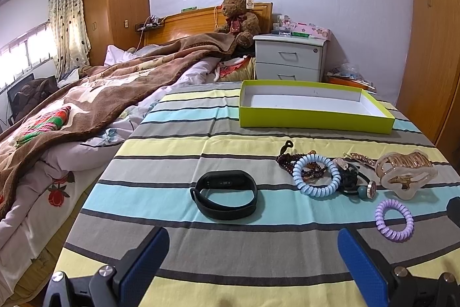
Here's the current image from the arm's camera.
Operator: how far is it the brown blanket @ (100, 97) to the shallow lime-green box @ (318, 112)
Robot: 79.9 centimeters
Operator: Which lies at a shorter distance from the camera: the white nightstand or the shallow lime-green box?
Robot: the shallow lime-green box
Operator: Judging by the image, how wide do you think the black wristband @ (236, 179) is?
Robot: 6.6 centimeters
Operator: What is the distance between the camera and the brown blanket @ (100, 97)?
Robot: 59.7 centimeters
